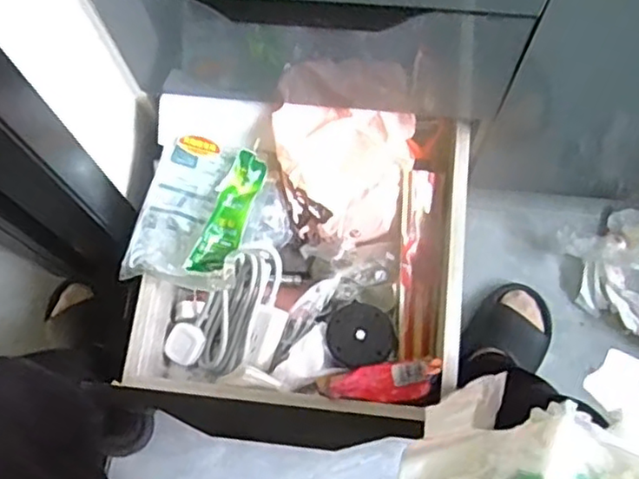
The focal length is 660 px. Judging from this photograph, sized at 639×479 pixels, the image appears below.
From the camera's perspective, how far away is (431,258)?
88.4cm

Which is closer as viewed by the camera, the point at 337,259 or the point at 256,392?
the point at 256,392

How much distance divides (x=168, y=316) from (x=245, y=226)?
16.5 cm

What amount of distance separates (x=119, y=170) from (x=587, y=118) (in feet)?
2.48

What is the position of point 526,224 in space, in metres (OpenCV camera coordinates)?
(0.340, -0.025, 1.086)

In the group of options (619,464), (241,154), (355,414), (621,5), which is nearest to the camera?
(619,464)

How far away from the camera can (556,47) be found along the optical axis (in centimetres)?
109.9

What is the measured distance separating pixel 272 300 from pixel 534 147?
548 millimetres

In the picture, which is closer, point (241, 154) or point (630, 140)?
point (241, 154)

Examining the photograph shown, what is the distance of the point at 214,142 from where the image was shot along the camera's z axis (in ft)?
2.76

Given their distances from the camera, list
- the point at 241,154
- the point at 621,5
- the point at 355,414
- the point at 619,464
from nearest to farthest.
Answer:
the point at 619,464, the point at 355,414, the point at 241,154, the point at 621,5

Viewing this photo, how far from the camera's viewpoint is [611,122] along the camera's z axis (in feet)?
3.59

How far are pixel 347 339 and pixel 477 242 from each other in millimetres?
363

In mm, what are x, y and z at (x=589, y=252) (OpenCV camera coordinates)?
(417, 21, 1020)

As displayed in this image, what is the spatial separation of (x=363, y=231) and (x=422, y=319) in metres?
0.14

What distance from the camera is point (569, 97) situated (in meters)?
1.11

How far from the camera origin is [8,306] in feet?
3.52

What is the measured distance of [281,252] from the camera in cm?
89.2

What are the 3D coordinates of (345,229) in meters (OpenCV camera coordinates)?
(0.034, -0.013, 0.858)

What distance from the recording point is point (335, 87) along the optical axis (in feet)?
2.83

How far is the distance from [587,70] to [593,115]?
75 mm

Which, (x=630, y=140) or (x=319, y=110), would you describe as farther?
(x=630, y=140)

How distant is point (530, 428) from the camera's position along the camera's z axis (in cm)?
47.6
